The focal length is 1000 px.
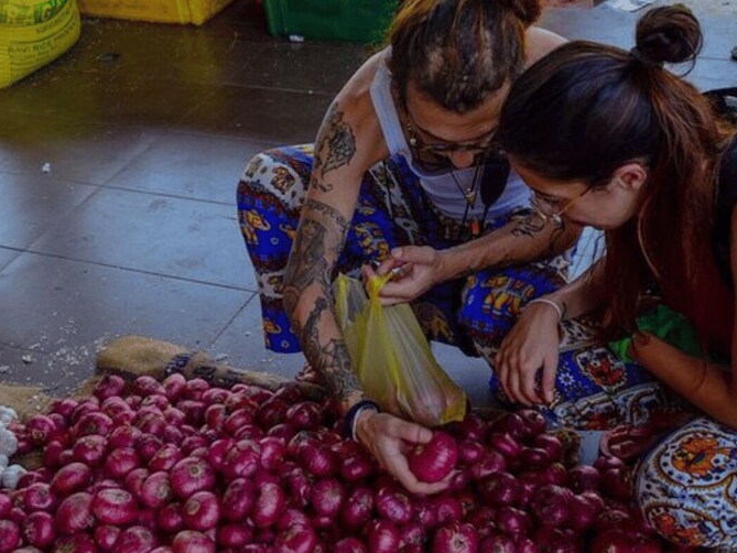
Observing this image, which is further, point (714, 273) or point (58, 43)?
point (58, 43)

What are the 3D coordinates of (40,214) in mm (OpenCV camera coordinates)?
(-1090, -207, 3375)

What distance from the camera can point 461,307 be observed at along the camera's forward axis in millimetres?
2067

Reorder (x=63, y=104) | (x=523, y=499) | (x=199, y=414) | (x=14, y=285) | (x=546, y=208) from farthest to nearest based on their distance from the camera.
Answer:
(x=63, y=104)
(x=14, y=285)
(x=199, y=414)
(x=523, y=499)
(x=546, y=208)

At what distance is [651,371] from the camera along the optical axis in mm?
1781

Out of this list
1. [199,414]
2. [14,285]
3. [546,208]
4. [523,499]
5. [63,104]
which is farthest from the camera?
[63,104]

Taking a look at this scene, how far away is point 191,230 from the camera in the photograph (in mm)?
3185

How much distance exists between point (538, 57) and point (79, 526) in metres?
1.20

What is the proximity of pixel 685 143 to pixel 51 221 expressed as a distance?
2.41 m

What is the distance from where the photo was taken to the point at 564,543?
179 centimetres

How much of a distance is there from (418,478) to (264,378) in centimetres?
69

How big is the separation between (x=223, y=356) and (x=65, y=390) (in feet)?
1.31

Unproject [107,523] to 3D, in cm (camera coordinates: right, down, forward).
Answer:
(-48, 46, 187)

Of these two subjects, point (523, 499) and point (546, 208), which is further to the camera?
point (523, 499)

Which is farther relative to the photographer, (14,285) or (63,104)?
(63,104)

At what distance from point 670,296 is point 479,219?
548mm

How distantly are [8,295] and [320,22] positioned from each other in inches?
80.8

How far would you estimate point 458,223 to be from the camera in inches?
85.7

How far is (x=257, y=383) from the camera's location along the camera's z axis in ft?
7.79

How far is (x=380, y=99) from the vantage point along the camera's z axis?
191 cm

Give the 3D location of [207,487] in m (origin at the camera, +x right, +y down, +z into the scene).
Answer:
(-0.31, 0.40, 1.92)

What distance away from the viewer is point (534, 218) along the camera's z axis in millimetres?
2057

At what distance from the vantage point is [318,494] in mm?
1872
